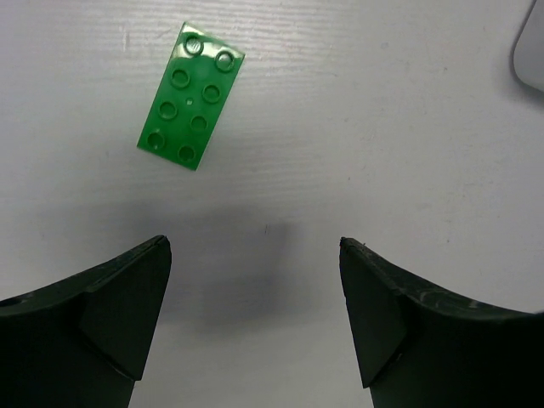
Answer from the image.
Please check if the small green lego's width goes beyond 0.013 m. Answer: Yes.
What's the real length of the small green lego, longest dimension in m? A rough figure will do. Digits only. Answer: 0.06
